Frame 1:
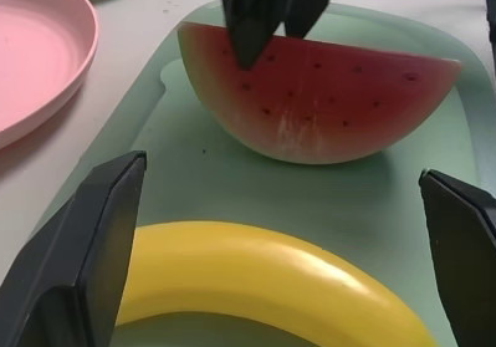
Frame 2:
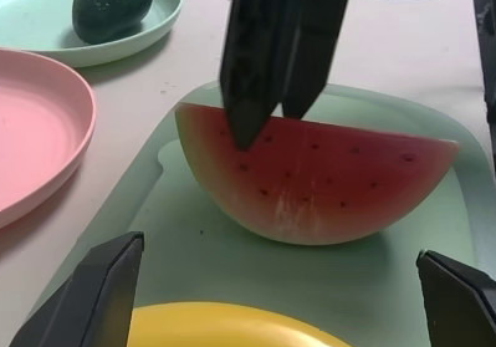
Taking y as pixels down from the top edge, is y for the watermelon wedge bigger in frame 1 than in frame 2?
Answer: no
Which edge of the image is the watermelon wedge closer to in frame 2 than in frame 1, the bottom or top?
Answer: bottom
